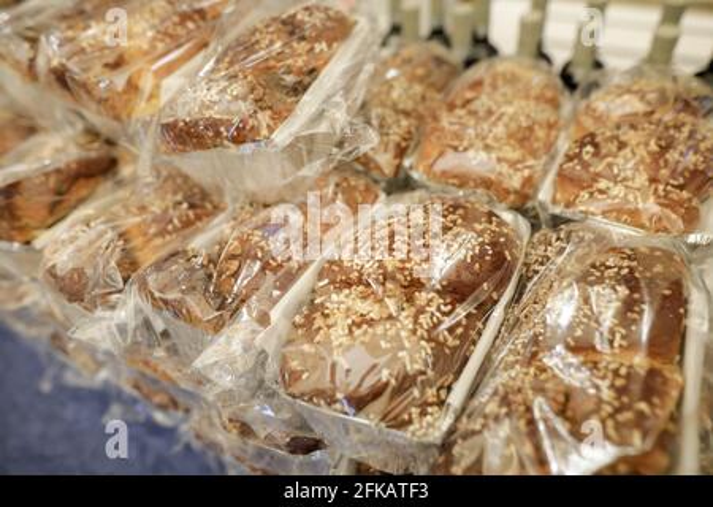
Query: Tell me the distance from the viewpoint to the bread loaf with seeds @ [246, 259].
Result: ~55.2 centimeters
